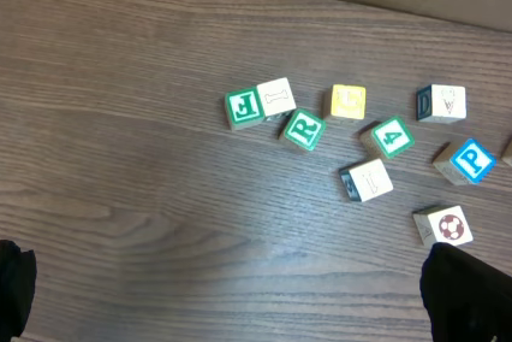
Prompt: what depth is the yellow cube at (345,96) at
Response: ~35.6 cm

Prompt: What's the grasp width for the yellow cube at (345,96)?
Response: ~3.5 cm

